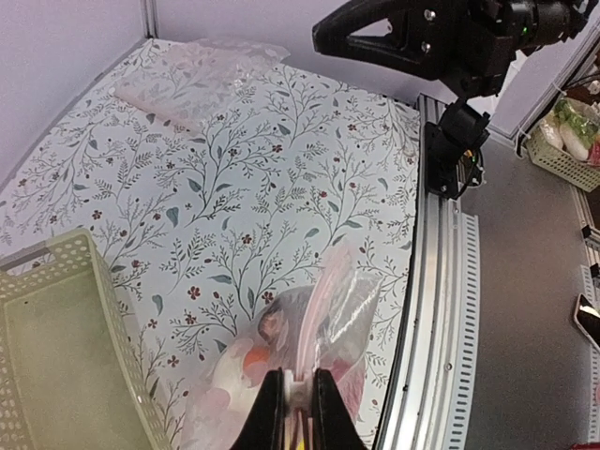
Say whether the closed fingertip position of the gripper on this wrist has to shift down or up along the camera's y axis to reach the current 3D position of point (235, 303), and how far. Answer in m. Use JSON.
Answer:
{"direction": "down", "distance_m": 0.054}

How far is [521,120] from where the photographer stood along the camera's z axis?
658 millimetres

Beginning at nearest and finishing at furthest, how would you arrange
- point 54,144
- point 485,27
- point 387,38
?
point 485,27 → point 387,38 → point 54,144

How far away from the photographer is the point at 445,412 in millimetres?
351

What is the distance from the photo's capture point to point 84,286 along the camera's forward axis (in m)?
0.364

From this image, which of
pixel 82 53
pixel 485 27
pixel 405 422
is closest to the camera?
pixel 485 27

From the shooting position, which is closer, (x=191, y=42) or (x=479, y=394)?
(x=479, y=394)

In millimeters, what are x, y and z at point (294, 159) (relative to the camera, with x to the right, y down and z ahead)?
(-4, -102, 531)

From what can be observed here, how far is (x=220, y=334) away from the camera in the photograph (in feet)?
1.217

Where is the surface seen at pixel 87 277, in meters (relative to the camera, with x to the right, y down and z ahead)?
(-0.288, 0.077, 0.371)

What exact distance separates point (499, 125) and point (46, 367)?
3.407 feet

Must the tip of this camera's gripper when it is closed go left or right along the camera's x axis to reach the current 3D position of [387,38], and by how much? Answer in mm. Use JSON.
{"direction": "right", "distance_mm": 56}

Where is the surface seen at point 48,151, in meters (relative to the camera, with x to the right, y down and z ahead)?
(-0.465, -0.129, 0.463)

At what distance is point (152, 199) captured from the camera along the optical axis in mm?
450

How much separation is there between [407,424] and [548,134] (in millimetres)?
738

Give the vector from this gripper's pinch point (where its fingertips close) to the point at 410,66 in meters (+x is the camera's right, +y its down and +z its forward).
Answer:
(0.066, -0.142, 0.071)

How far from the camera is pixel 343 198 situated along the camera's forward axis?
1.656 ft

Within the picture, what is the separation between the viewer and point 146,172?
1.551 feet

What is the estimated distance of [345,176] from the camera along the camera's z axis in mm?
529

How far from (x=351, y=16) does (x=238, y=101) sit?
0.486 meters

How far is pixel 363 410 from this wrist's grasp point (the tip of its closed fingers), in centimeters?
32.3

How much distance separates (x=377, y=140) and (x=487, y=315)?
0.375 metres

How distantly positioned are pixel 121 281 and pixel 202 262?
0.382ft

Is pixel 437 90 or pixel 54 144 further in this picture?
pixel 437 90

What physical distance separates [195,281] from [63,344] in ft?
0.678

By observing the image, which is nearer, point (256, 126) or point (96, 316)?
point (96, 316)

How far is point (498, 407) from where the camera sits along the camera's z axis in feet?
1.175
